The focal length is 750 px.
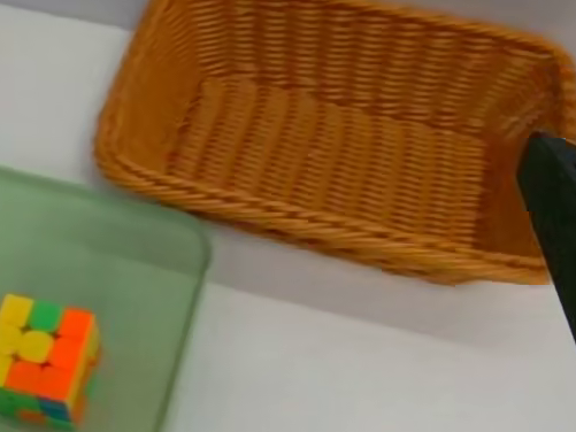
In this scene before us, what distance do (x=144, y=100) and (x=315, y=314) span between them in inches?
7.33

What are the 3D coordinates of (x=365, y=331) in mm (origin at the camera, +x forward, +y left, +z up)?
(516, -49, -77)

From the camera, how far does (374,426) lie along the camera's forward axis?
48.3 centimetres

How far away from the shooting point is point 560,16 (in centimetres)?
54.8

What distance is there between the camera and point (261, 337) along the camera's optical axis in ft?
1.649

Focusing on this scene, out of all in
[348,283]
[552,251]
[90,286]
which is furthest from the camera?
[348,283]

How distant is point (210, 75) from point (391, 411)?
287 millimetres

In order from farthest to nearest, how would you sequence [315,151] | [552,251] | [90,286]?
[315,151], [90,286], [552,251]

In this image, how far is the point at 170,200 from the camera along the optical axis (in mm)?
448

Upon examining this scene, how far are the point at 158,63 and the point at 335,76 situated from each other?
14.3 centimetres

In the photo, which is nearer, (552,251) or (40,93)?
(552,251)

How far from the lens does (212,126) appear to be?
0.570 metres

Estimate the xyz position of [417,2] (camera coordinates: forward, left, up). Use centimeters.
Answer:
(55.5, -9.1, 15.5)

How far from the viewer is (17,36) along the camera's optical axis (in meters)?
0.613

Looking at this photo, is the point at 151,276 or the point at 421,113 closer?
the point at 151,276

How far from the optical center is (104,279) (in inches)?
19.75

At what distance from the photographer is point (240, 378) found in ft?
1.591

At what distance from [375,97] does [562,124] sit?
0.133 m

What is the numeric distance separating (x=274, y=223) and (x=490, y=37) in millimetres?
222

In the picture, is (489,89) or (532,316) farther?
(489,89)

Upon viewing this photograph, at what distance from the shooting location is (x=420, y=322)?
1.725 ft

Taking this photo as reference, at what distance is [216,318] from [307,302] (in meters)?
0.064

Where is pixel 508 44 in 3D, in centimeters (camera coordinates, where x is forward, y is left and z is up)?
(55.1, -15.2, 12.1)
